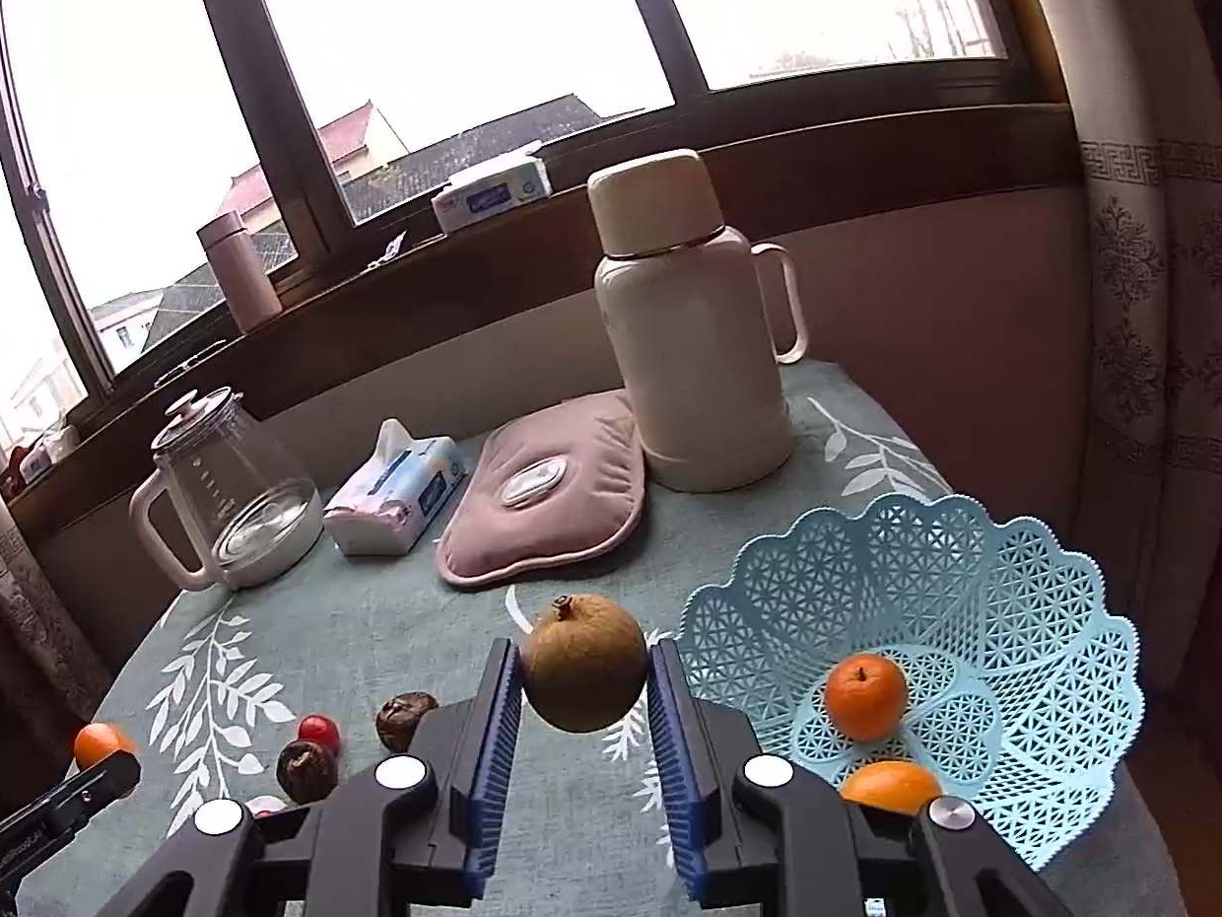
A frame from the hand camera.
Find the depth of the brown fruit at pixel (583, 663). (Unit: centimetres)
11.3 centimetres.

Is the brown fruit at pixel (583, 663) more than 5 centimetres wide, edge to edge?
No.

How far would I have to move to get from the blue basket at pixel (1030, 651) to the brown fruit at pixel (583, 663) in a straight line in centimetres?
24.4 centimetres.

